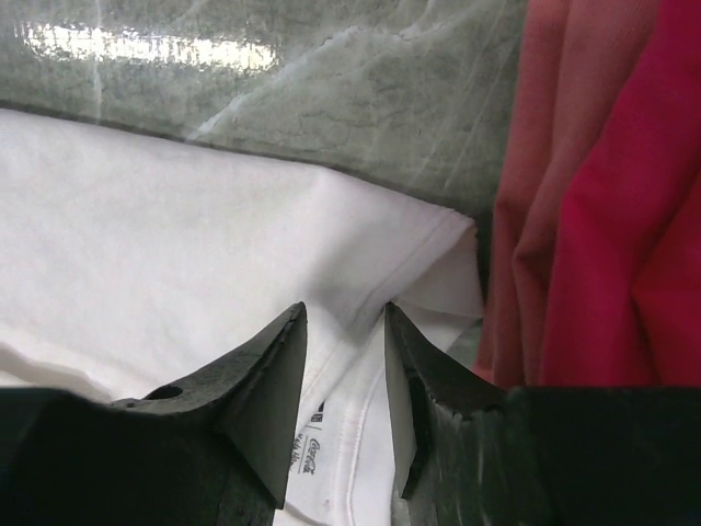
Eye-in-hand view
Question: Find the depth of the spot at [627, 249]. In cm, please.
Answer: About 9.7 cm.

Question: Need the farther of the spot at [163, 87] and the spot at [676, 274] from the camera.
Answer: The spot at [163, 87].

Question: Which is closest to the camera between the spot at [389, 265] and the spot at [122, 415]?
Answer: The spot at [122, 415].

